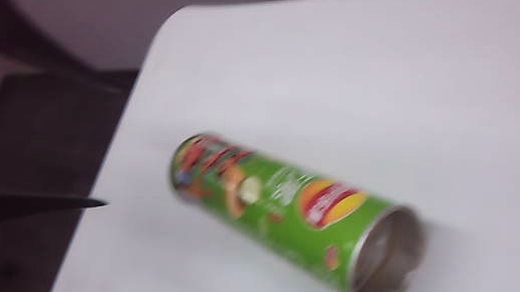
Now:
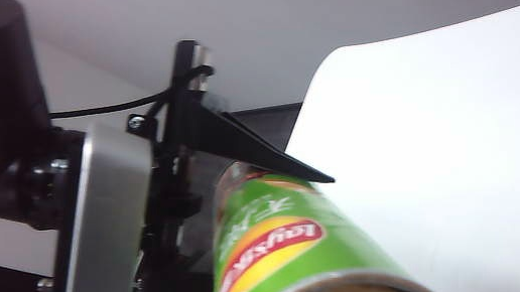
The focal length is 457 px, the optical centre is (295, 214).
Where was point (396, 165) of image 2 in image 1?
[253, 130]
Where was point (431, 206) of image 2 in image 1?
hidden
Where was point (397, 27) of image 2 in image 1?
[245, 0]
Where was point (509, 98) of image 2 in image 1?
[362, 69]
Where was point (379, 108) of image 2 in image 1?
[234, 70]
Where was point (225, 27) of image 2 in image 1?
out of view
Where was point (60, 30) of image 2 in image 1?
out of view
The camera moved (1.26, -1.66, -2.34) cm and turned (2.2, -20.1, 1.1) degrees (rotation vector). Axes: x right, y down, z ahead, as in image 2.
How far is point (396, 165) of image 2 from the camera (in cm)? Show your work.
Same point in image 1: (253, 130)
Lens distortion: small
With the camera's turn undone = (253, 130) rotated by (-2.2, 20.1, -1.1) degrees = (414, 145)
Disparity in y = 145 − 165 = -20 px
Pixels from centre = 145 − 214 = -69 px
Depth = (focal length × move down − pixels from centre × move ahead) ÷ disparity = (457 × (-1.66) − (-69) × (-2.34)) ÷ (-20) = (-758.62 − 161.46) ÷ (-20) = -920.08 ÷ (-20) = 46.0 cm
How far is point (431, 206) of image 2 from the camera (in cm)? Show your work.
Same point in image 1: hidden, so can't triangulate
Estimated depth ≈ 40.0 cm
